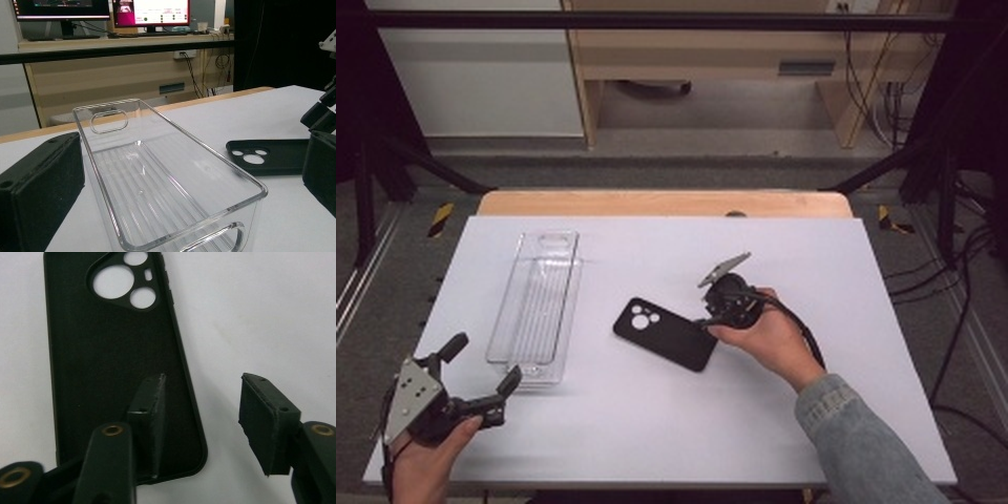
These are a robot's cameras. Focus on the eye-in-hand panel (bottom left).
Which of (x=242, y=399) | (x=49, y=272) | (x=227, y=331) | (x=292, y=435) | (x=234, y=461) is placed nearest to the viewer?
(x=292, y=435)

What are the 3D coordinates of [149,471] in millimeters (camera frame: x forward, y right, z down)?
(75, -6, 31)

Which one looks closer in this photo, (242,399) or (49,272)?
(242,399)

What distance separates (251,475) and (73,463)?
0.306 feet

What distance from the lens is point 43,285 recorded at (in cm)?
16.6

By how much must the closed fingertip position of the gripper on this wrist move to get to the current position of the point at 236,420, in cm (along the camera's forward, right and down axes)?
(1.7, 2.3, 1.8)

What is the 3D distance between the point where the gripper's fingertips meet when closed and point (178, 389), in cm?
2.7

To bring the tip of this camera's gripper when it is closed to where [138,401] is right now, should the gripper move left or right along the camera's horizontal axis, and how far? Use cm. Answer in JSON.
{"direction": "left", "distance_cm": 2.7}

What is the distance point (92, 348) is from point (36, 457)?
70 millimetres

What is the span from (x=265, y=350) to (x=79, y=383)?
116 millimetres

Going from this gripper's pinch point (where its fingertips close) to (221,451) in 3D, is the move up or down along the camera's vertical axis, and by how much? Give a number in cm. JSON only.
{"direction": "down", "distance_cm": 3.5}

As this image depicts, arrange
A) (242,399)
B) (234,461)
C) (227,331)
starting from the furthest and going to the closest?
(227,331) > (234,461) > (242,399)

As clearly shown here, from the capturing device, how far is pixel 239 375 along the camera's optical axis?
0.136m

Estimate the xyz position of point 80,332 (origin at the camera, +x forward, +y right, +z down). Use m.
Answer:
(0.151, -0.056, -0.029)

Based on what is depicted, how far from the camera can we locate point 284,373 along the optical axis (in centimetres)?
13.4

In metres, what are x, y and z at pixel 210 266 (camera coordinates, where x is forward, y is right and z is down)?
(0.160, 0.030, -0.079)

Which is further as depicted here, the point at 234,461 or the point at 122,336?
the point at 122,336

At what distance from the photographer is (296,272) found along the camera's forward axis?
0.154 meters

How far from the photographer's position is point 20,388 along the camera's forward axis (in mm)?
144

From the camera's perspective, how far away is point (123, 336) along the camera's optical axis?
14.9 cm

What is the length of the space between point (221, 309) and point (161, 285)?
4.5cm

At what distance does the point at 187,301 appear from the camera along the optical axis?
0.504 feet

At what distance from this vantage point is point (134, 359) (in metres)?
0.144

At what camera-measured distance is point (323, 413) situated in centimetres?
12.6

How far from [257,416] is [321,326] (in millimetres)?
101

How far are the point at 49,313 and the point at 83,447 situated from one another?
0.091 meters

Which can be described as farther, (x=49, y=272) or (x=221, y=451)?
(x=49, y=272)
